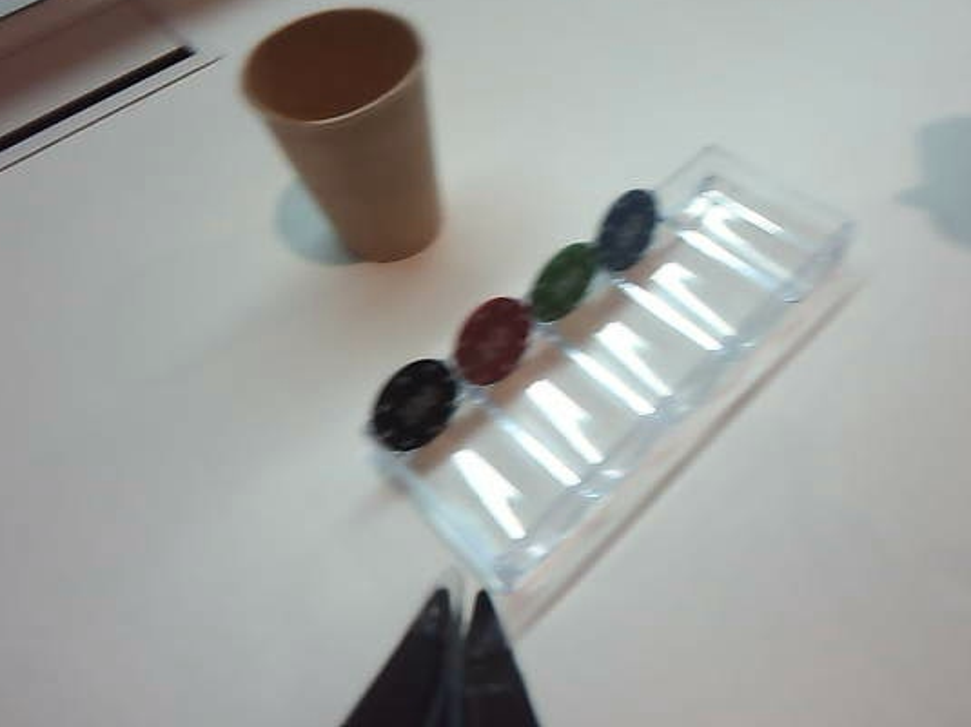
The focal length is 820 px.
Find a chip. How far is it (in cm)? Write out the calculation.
Location: (416, 403)
Edges: (377, 444), (450, 371)
Span in pixels = √((450 − 377)² + (444 − 371)²) = 103 px
Real span ≈ 3.7 cm
Depth = focal length × real span / span in pixels = 820 × 3.7 / 103 = 29.5 cm
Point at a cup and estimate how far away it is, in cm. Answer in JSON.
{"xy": [351, 129], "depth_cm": 30.9}
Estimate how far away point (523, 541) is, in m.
0.29
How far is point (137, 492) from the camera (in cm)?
31.6
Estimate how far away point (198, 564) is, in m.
0.30
